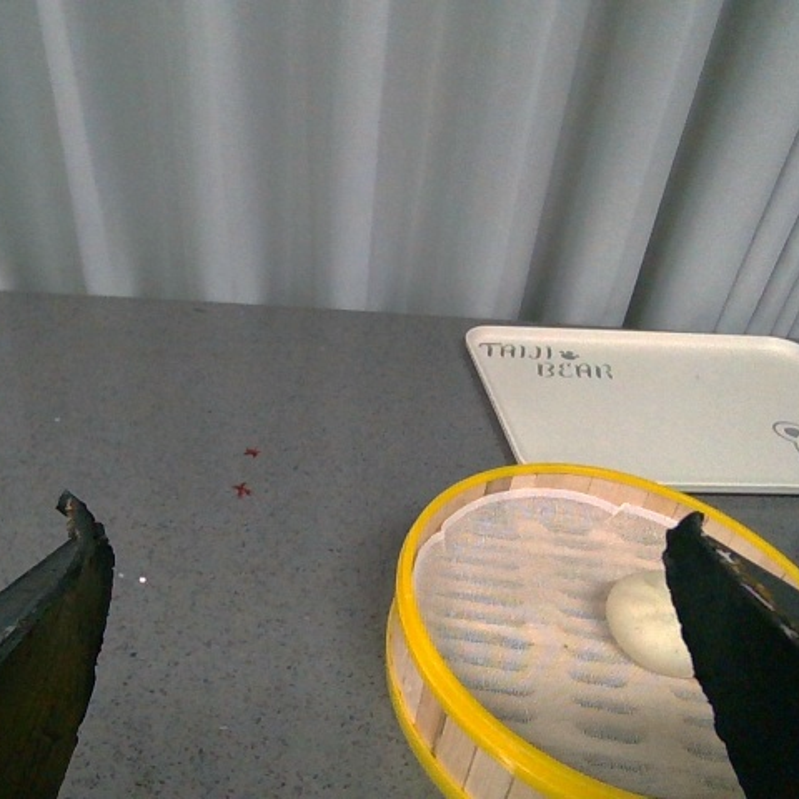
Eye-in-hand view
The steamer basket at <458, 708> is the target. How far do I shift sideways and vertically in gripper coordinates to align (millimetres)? Right: 48 mm and down: 177 mm.
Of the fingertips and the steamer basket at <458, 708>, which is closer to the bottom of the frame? The steamer basket at <458, 708>.
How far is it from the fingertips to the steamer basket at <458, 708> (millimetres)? 208 mm.
